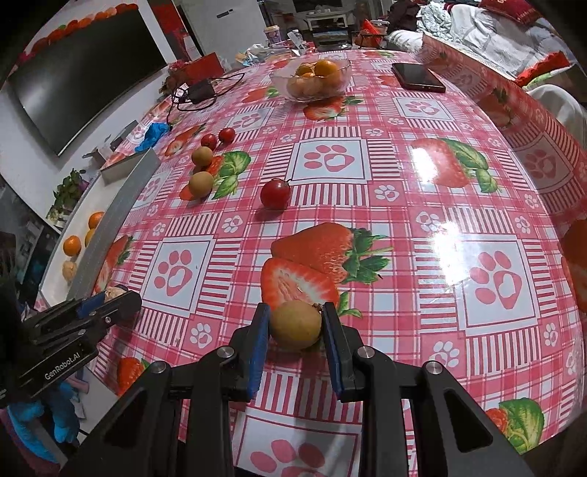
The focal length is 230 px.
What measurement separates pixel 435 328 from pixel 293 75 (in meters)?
0.399

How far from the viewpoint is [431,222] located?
0.142 m

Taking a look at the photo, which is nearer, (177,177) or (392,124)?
(392,124)

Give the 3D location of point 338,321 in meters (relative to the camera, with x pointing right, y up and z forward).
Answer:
(0.019, -0.031, 0.096)

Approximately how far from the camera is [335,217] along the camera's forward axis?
16.2 centimetres

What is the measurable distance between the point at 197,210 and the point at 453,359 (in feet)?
0.790

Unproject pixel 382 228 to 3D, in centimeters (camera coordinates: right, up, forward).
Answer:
(6.0, 1.6, 14.9)

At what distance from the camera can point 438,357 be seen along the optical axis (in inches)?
3.86

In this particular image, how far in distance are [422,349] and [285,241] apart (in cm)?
11.5

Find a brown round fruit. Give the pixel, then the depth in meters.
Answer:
[296,325], 0.100 meters

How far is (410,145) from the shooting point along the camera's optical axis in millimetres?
186

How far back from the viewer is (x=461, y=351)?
0.095 meters

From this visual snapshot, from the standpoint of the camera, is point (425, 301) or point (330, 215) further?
point (330, 215)

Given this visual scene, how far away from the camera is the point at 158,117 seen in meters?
0.479

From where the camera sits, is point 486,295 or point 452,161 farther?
point 452,161

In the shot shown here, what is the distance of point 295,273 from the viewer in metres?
0.146

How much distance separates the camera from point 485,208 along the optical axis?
0.439 feet

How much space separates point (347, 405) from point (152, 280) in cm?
18.6
